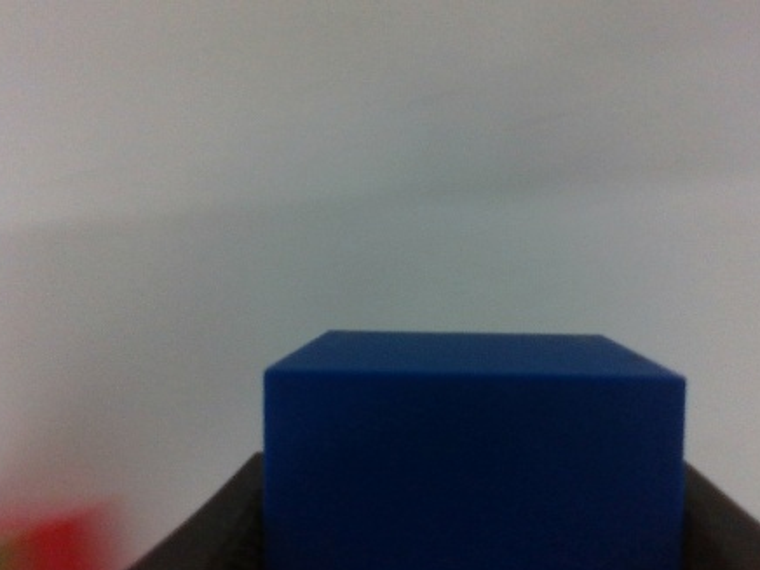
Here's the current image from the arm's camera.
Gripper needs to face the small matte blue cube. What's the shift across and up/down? 0.1 inches to the right; 0.6 inches up
